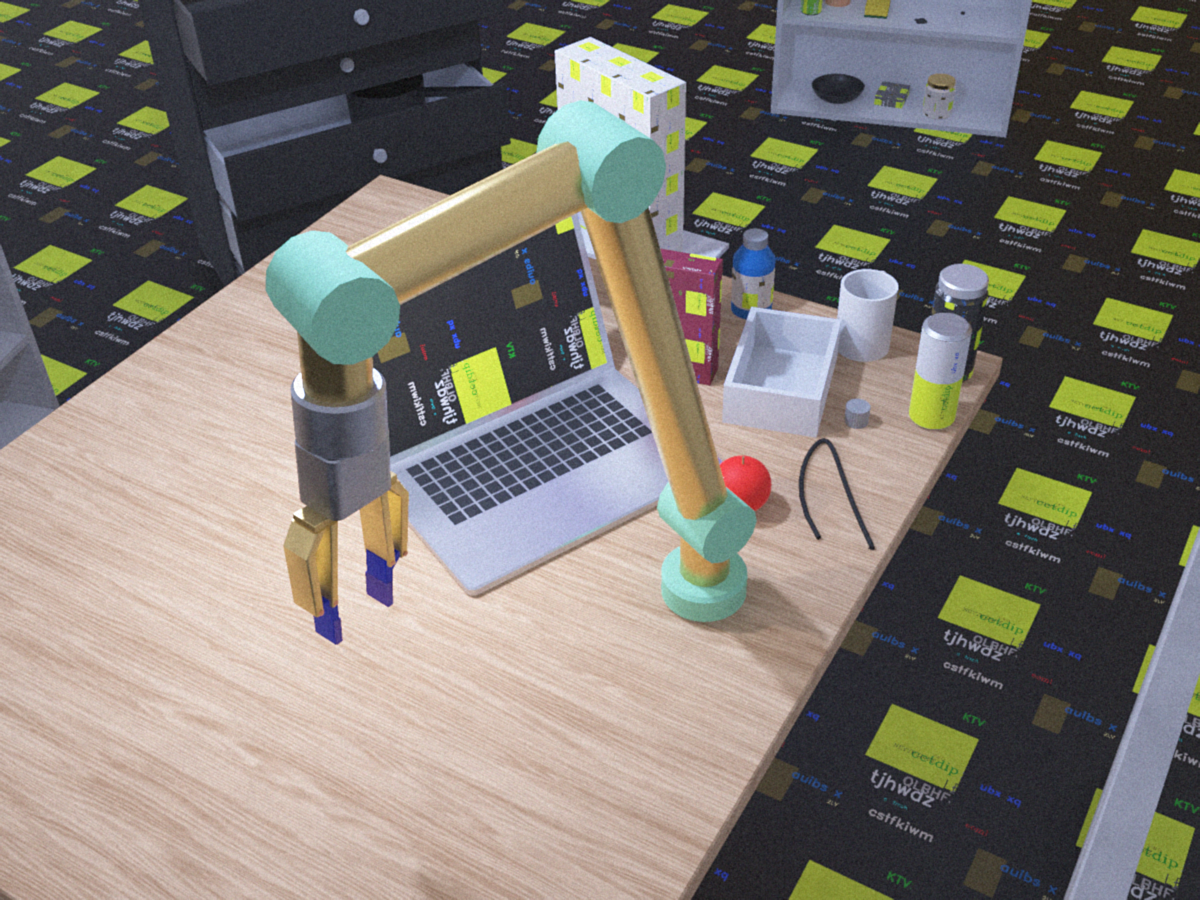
### Along the viewing direction, how far away is the mug located at (x=866, y=314)?
[1] 0.77 m
[2] 1.63 m
[2] 1.63 m

### Less than 1 m from the camera: is that where the bin located at (x=781, y=365) is?
[1] No
[2] Yes
[1] No

### how far the bin located at (x=781, y=365) from the spot at (x=362, y=315)
[1] 2.40 m
[2] 1.43 m
[3] 0.86 m
[4] 0.51 m
[3] 0.86 m

### how far away is the laptop located at (x=515, y=413) from the camera in this shot
[1] 2.34 m
[2] 1.09 m
[3] 1.59 m
[3] 1.59 m

### Give me the range from the camera to the spot at (x=1038, y=301).
[1] 2.91 m
[2] 11.36 m
[3] 5.75 m
[4] 22.46 m
[1] 2.91 m

### Range to the spot at (x=967, y=91)?
[1] 3.60 m
[2] 2.31 m
[3] 5.60 m
[4] 8.71 m
[1] 3.60 m

### Work out how far the spot at (x=426, y=448) is from the camera's viewpoint.
[1] 1.55 m
[2] 2.44 m
[1] 1.55 m

### From the camera, how far is the spot at (x=362, y=315)?
[1] 0.63 m
[2] 0.31 m
[3] 0.44 m
[4] 0.90 m
[4] 0.90 m

